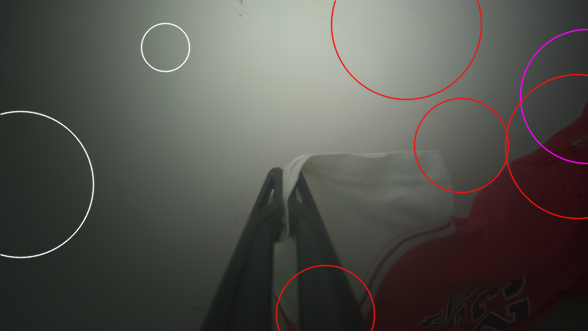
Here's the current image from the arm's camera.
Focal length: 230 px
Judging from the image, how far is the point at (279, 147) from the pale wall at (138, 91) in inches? 7.1 inches
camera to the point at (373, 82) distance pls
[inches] 12.0 inches
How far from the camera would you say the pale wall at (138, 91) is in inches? 10.3 inches
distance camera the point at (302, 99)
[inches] 11.5 inches
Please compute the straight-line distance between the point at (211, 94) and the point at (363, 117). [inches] 7.9 inches
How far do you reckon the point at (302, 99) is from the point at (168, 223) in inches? 9.4 inches
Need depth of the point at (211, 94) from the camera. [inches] 10.8 inches
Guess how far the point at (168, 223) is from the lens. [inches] 11.5 inches
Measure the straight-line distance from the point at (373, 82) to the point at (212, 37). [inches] 8.4 inches
